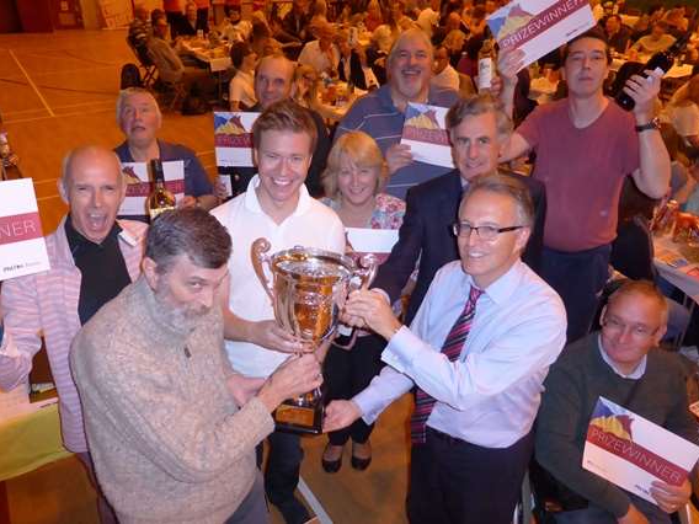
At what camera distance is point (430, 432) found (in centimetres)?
222

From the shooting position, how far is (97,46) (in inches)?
687

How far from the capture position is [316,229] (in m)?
2.31

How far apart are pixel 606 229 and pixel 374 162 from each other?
158cm

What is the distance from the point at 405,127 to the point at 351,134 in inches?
19.9

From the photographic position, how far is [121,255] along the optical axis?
7.43 ft

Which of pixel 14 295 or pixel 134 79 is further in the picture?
pixel 134 79

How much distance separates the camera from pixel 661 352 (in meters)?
2.64

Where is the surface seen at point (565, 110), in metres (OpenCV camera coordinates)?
(1.36, -0.96, 3.45)

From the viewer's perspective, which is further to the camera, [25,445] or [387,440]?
[387,440]

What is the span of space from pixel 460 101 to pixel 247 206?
115 centimetres

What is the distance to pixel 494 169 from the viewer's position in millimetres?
2600

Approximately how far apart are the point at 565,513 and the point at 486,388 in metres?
1.16

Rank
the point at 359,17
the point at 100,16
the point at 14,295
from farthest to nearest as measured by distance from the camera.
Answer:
1. the point at 100,16
2. the point at 359,17
3. the point at 14,295

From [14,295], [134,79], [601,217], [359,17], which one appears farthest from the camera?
[359,17]

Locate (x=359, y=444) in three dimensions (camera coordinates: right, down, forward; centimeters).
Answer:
(7, 120, 354)

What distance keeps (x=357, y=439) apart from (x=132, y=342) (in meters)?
2.30

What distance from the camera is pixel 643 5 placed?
61.4ft

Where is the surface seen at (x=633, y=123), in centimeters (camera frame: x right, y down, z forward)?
(169, -83, 327)

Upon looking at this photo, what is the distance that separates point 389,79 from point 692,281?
257 centimetres

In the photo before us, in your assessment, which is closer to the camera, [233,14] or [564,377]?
[564,377]

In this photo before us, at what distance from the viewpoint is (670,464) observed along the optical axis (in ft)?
7.55

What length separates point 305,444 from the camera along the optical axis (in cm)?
368
